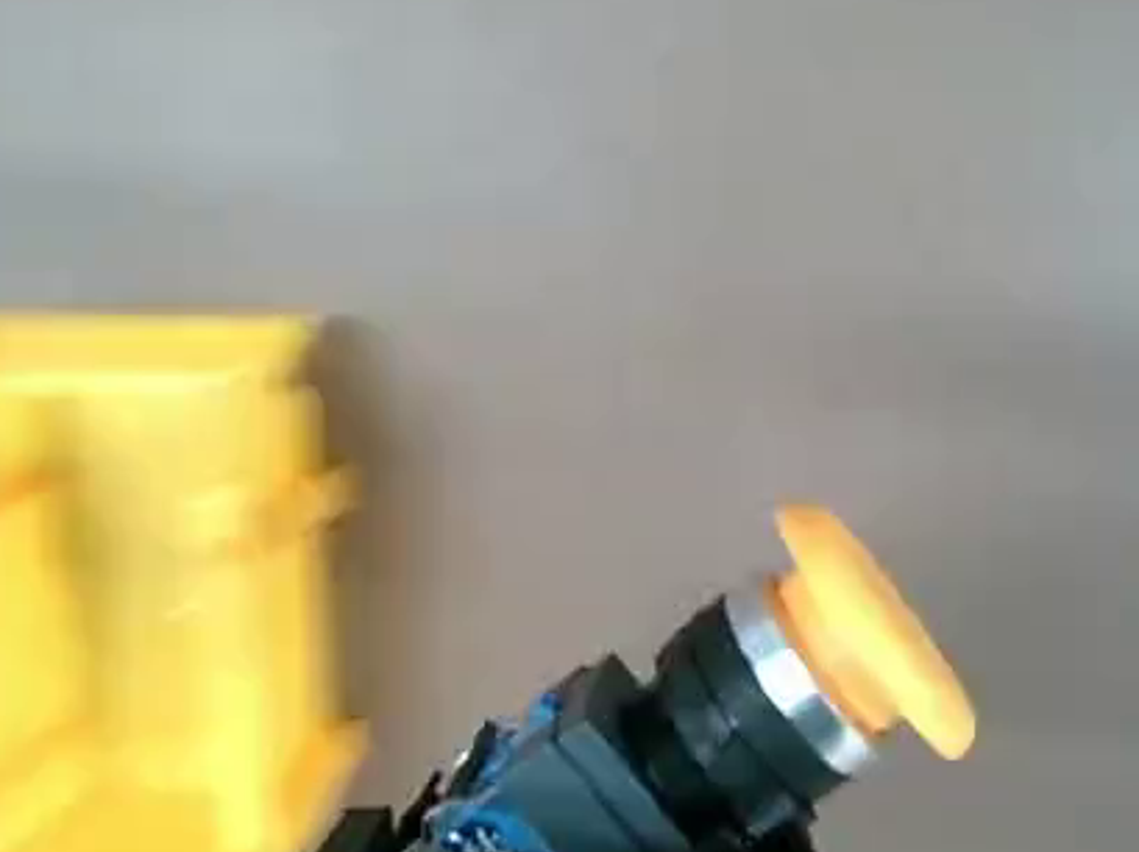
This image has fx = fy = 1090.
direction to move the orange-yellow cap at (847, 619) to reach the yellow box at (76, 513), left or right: left
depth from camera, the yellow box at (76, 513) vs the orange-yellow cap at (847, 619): farther
